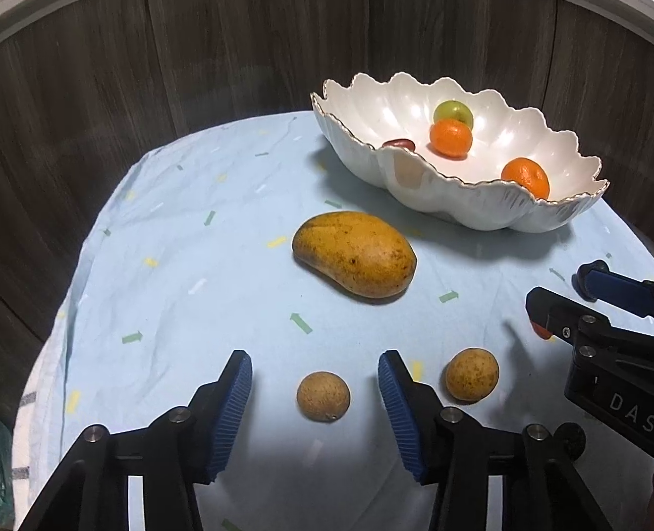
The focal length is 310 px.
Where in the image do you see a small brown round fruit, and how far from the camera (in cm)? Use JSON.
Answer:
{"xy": [323, 396], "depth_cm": 11.6}

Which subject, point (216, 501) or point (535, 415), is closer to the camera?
point (216, 501)

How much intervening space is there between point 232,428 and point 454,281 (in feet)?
0.500

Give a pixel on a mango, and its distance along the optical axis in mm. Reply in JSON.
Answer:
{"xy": [354, 259], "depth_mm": 156}

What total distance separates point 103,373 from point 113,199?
18.3 centimetres

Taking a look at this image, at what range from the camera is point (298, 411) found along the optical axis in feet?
0.413

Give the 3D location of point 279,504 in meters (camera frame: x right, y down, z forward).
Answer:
(-0.018, 0.098, 0.096)

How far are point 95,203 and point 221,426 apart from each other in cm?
43.9

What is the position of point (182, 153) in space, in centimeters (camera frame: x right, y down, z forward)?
(-16.8, -13.4, 31.2)

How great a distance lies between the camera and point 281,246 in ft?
0.661

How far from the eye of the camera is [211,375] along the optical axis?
0.448 feet

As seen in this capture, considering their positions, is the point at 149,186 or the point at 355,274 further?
the point at 149,186

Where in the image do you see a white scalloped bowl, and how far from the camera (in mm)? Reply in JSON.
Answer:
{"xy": [491, 210], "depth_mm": 159}

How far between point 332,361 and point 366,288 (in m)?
0.042

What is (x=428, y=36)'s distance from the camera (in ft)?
1.407

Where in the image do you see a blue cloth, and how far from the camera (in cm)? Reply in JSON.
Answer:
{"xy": [199, 259], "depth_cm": 19.2}

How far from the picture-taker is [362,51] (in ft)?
1.772

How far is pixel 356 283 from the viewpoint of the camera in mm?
159

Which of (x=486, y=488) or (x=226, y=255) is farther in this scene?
(x=226, y=255)

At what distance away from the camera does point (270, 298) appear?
0.171 m

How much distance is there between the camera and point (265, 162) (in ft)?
0.939
